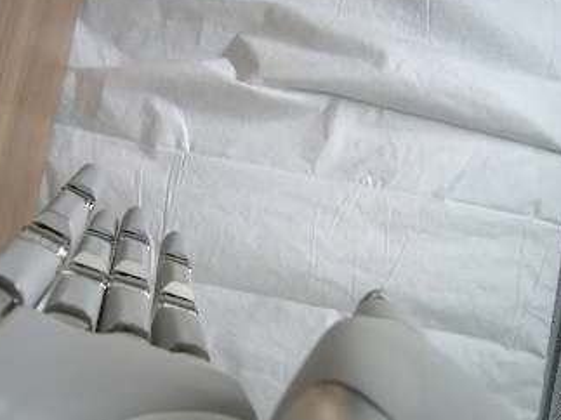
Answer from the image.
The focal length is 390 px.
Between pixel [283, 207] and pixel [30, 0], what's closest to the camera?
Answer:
Pixel [30, 0] is closer to the camera.
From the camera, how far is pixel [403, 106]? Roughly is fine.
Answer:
I'd say 685 millimetres.
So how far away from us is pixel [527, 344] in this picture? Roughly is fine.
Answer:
753 millimetres or so.
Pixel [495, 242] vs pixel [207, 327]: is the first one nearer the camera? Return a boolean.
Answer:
false
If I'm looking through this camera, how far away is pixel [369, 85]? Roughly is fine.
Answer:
Approximately 648 millimetres.
